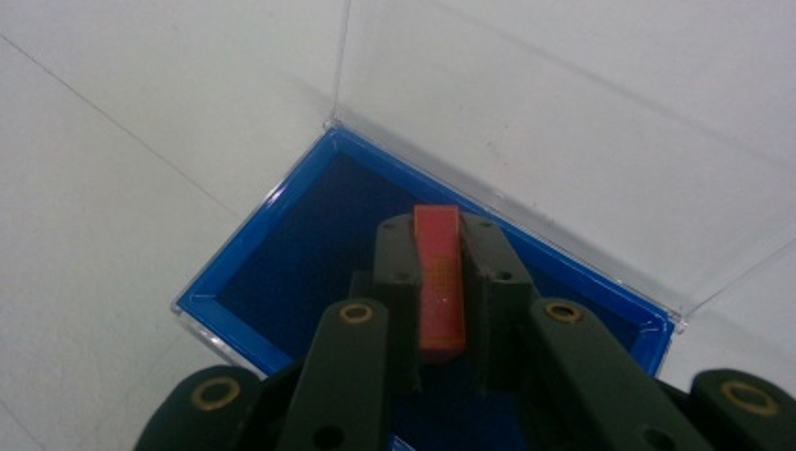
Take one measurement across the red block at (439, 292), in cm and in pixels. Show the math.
True size ≈ 3.7 cm
Opposite edges: (436, 204), (442, 357)
Size in pixels = sqrt((442 - 436)^2 + (357 - 204)^2) = 153 px
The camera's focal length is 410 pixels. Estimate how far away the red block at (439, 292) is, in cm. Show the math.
Depth = focal length * true size / size in pixels = 410 * 3.7 / 153 = 9.9 cm
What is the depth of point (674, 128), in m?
0.174
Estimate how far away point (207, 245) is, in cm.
15.2
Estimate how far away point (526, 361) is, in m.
0.072
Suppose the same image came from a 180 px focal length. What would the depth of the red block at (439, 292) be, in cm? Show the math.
Depth = focal length * true size / size in pixels = 180 * 3.7 / 153 = 4.4 cm
